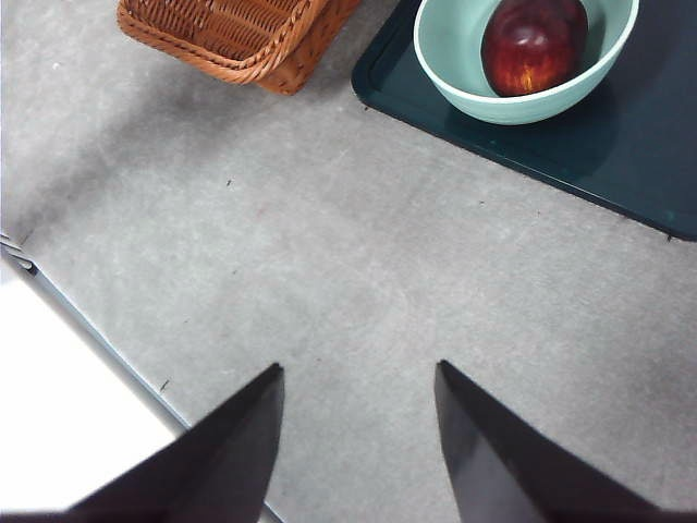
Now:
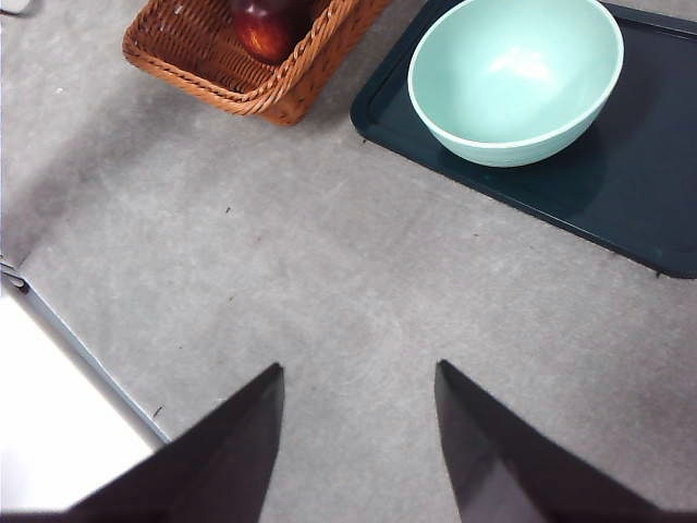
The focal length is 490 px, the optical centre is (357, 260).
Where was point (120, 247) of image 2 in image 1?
[122, 223]
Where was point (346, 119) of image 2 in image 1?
[347, 86]
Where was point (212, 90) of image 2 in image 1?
[209, 59]
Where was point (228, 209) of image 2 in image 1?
[229, 182]
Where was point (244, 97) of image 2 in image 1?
[241, 64]
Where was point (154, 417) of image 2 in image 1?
[161, 391]
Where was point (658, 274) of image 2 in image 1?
[669, 237]
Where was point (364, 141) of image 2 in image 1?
[366, 108]
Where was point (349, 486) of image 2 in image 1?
[356, 455]
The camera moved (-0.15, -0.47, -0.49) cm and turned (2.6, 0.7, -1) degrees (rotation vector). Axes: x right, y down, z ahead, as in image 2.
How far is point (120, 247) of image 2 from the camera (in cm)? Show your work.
Same point in image 1: (122, 223)
Lens distortion: small
Corrected for the turn = (122, 223) rotated by (-2.6, -0.7, 1) degrees = (116, 241)
Disparity in y = 241 - 247 = -6 px, too small to triangulate
Depth by eye ≈ 41.4 cm
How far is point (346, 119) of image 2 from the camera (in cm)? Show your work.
Same point in image 1: (347, 86)
Lens distortion: small
Corrected for the turn = (347, 86) rotated by (-2.6, -0.7, 1) degrees = (344, 110)
Disparity in y = 110 - 119 = -9 px, too small to triangulate
Depth by eye ≈ 38.8 cm
